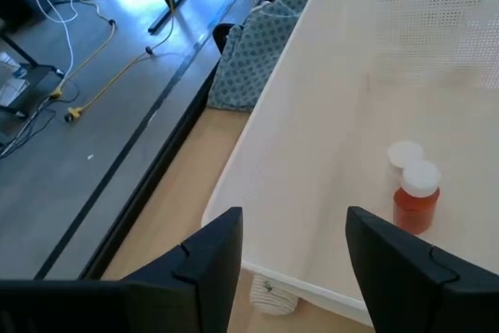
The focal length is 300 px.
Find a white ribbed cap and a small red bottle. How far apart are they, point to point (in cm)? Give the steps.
White ribbed cap: pixel (421, 174), depth ≈ 26.9 cm
Small red bottle: pixel (417, 194), depth ≈ 27.0 cm
Offset in the image plane ≈ 1.8 cm
Depth offset = 27.0 − 26.9 = 0.1 cm
Distance = √(offset in the image plane² + depth offset²) = √(1.8² + 0.1²) = 1.8 cm
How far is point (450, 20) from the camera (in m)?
0.354
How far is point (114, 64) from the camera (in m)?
2.748
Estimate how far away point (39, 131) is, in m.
2.512
